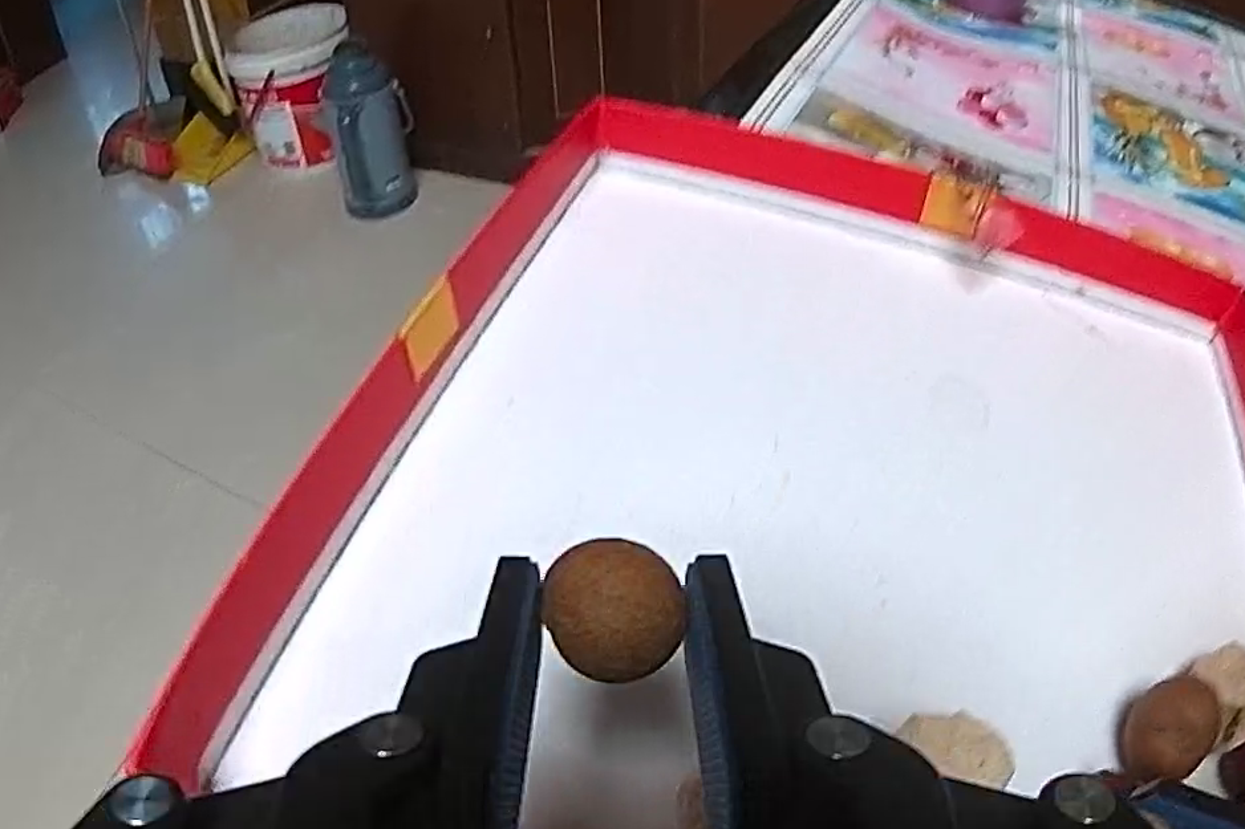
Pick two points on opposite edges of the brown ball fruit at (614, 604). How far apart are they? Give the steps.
Real size ≈ 2.0 cm
Edge pixels: (614, 539), (614, 682)
Size in pixels = 682 − 539 = 143 px
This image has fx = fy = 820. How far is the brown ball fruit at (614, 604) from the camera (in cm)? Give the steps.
Distance = focal length × real size / size in pixels = 820 × 2.0 / 143 = 11.5 cm
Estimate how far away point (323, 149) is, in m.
1.722
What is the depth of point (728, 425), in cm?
21.7
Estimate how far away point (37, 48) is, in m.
2.581
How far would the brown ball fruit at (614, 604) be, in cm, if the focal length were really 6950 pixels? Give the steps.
Distance = focal length × real size / size in pixels = 6950 × 2.0 / 143 = 97.2 cm
